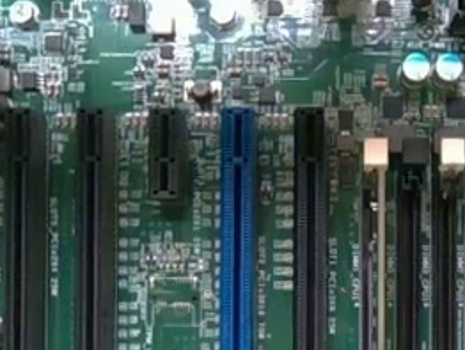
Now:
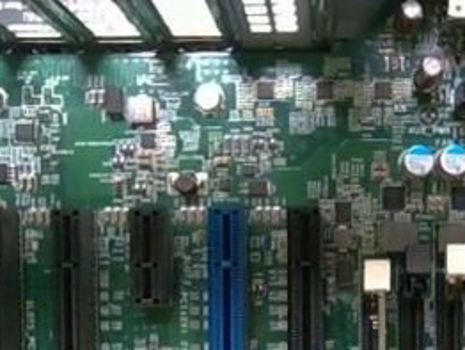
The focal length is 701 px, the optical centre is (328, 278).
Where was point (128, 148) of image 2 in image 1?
[149, 59]
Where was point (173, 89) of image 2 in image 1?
[190, 6]
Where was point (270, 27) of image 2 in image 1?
out of view
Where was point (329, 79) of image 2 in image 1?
out of view
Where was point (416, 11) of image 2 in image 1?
out of view
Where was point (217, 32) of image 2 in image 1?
out of view
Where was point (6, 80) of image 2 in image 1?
out of view
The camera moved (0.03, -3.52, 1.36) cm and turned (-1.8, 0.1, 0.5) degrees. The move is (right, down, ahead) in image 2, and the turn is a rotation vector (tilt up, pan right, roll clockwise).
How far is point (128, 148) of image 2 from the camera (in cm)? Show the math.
Same point in image 1: (149, 59)
Lens distortion: small
Without the rotation = (149, 59) rotated by (1.8, -0.1, -0.5) degrees = (144, 36)
Parallax in y = 36 - 148 = -112 px
Pixels from centre = 36 - 278 = -242 px
Depth = (focal length · move down - pixels from centre · move ahead) / parallax = (701 · (-3.52) - (-242) · 1.36) / (-112) = (-2467.52 - (-329.12)) / (-112) = -2138.4 / (-112) = 19.1 cm
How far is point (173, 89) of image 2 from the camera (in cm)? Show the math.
Same point in image 1: (190, 6)
Lens distortion: small
Without the rotation = (190, 6) rotated by (1.8, -0.1, -0.5) degrees = (184, -19)
Parallax in y = -19 - 89 = -108 px
Pixels from centre = -19 - 278 = -297 px
Depth = (focal length · move down - pixels from centre · move ahead) / parallax = (701 · (-3.52) - (-297) · 1.36) / (-108) = (-2467.52 - (-403.92)) / (-108) = -2063.6 / (-108) = 19.1 cm
